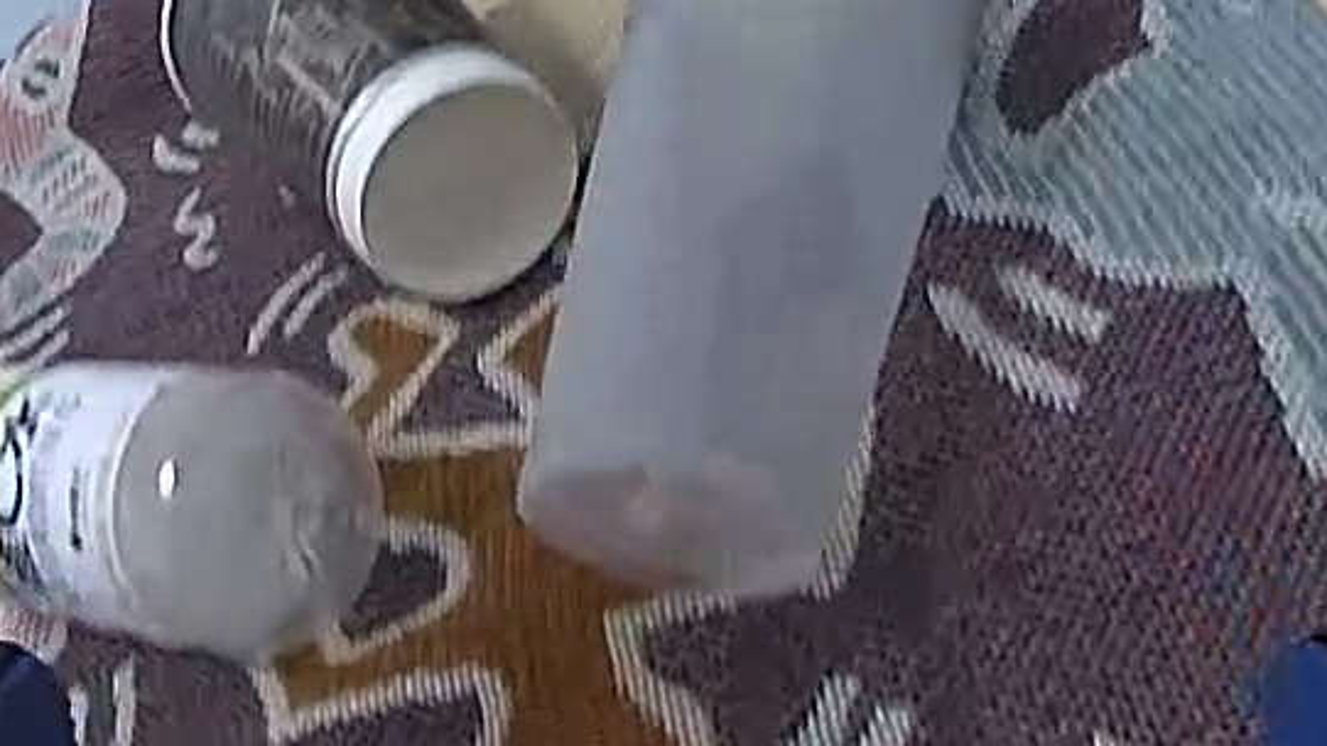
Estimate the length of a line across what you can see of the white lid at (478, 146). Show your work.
Physical size ≈ 6.2 cm
Opposite edges: (364, 261), (541, 84)
Apparent size = √((541 − 364)² + (261 − 84)²) = 250 px
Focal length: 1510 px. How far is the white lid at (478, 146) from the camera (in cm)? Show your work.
Distance from the camera = focal length × physical size ÷ apparent size = 1510 × 6.2 ÷ 250 = 37.4 cm
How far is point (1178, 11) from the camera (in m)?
0.35
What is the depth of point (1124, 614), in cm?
24.4
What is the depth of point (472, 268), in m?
0.39
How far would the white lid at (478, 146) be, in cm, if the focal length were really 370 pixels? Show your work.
Distance from the camera = focal length × physical size ÷ apparent size = 370 × 6.2 ÷ 250 = 9.2 cm
